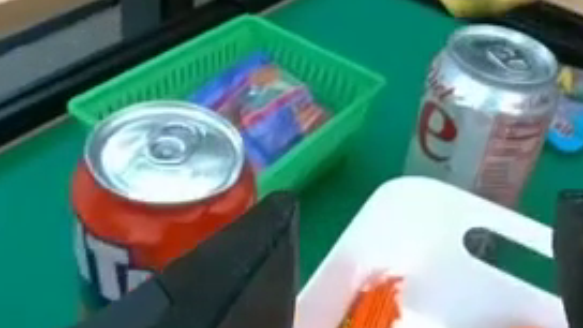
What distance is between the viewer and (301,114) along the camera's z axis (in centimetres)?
42.2

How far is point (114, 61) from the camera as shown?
0.482 metres

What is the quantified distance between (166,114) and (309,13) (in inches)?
14.01

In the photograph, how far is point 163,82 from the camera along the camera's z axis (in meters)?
0.416

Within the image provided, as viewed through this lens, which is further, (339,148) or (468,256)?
(339,148)

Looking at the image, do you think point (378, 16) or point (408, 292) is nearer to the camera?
point (408, 292)

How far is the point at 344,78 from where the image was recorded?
43.1cm

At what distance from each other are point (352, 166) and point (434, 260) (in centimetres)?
12.4

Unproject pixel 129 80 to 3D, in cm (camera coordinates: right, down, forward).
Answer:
(-9.0, -4.7, 39.3)

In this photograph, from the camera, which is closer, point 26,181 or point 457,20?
point 26,181

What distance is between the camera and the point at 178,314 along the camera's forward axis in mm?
68

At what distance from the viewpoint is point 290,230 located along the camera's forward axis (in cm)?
9.0

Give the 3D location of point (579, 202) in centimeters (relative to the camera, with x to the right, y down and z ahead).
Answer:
(4.0, 0.5, 9.3)

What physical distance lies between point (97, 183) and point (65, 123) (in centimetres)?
23.1

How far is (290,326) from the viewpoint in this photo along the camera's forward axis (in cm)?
9.7

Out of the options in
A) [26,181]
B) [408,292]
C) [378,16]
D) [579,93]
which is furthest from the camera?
[378,16]

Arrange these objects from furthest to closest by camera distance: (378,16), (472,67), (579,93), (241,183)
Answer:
(378,16), (579,93), (472,67), (241,183)

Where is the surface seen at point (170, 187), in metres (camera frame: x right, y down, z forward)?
(-0.039, 0.007, 0.233)

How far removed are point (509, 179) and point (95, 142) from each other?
199 mm

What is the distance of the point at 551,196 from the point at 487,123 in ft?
0.490

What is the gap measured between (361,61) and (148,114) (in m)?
0.313

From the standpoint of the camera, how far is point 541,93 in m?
0.314

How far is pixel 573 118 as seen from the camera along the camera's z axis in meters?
0.487
